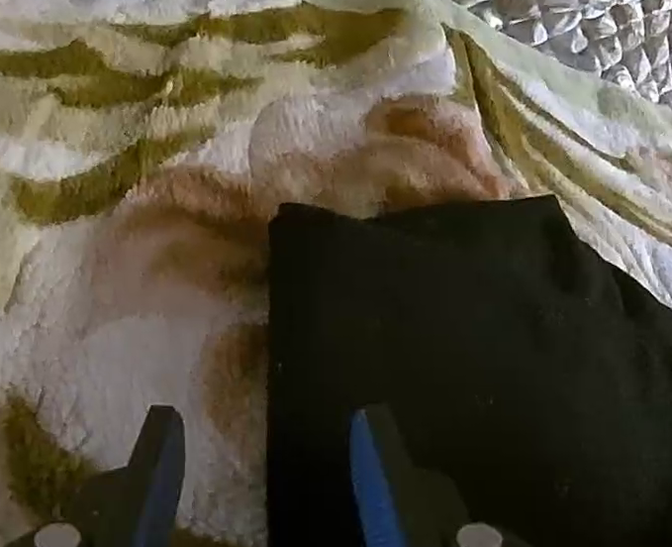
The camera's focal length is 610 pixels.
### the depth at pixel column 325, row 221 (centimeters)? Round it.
18 centimeters

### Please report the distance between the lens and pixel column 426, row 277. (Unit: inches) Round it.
7 inches

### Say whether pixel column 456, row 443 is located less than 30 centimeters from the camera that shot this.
yes

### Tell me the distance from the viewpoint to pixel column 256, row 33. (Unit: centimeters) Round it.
28 centimeters

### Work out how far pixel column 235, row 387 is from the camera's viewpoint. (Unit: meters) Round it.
0.15 meters

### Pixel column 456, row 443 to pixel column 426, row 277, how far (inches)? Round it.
2 inches

